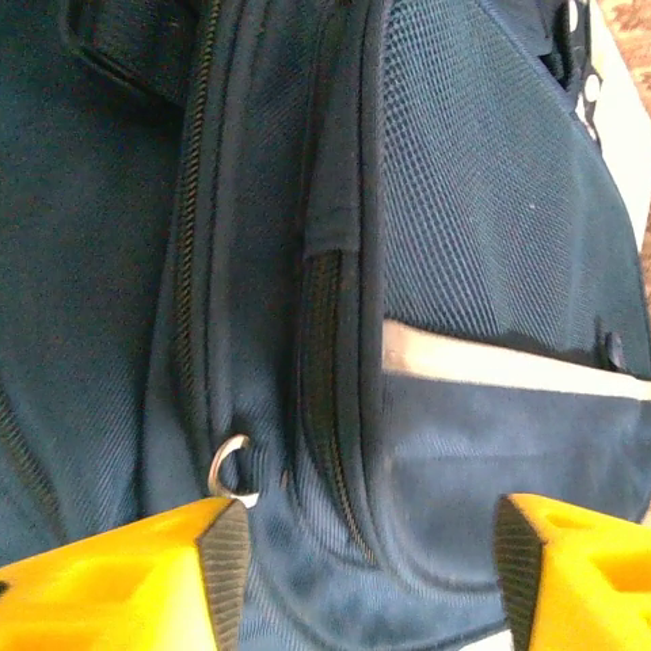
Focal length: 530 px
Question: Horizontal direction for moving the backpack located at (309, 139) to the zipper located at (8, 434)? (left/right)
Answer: Left.

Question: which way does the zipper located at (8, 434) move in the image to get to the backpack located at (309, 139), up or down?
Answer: Up.

